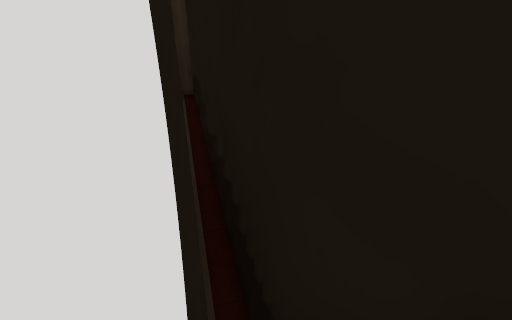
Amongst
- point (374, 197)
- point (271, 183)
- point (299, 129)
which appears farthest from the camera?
point (271, 183)

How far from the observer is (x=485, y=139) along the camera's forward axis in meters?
0.102

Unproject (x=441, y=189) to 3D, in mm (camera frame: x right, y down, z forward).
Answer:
(92, 15, 123)

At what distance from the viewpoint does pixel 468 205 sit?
0.366ft

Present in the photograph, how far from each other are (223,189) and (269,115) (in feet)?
2.269

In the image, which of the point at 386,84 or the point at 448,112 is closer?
the point at 448,112

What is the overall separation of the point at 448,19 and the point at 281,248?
33.4cm

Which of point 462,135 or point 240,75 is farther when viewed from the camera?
point 240,75

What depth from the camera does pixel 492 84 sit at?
0.321ft

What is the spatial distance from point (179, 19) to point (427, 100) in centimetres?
249.5

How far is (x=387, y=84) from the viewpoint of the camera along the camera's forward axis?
148 millimetres

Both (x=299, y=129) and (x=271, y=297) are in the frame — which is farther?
(x=271, y=297)

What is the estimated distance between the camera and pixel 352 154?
0.187 m

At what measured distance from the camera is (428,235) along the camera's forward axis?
13.3 cm

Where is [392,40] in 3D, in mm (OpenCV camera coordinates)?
(78, -68, 141)

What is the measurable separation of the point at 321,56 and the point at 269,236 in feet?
1.032

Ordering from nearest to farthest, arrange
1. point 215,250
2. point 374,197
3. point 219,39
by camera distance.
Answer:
point 374,197, point 219,39, point 215,250

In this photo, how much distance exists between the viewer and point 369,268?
0.600 ft

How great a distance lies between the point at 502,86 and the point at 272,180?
0.982 ft

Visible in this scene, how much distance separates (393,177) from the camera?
0.151m

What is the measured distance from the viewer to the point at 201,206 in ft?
3.704

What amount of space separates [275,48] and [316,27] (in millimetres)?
101

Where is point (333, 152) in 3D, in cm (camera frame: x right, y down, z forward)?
(6.6, -0.6, 21.1)
